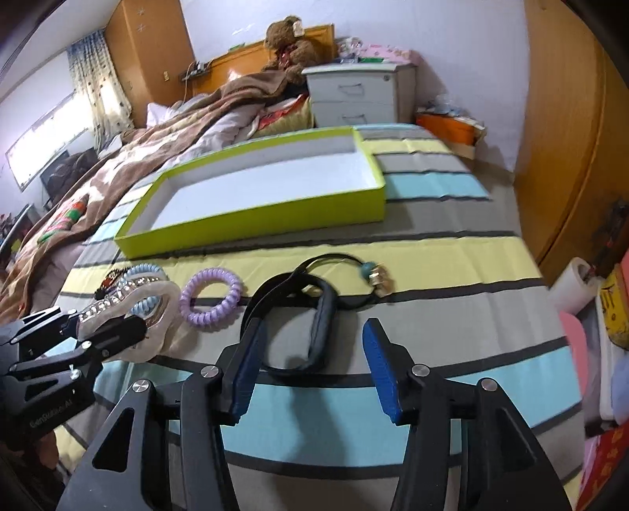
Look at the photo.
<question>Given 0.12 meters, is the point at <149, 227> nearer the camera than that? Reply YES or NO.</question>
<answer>NO.</answer>
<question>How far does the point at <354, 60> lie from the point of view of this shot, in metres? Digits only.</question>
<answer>0.799</answer>
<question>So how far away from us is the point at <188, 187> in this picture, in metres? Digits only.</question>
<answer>0.300</answer>
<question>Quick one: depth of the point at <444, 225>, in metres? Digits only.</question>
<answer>0.178</answer>
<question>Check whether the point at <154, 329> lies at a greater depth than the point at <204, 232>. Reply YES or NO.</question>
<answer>NO.</answer>
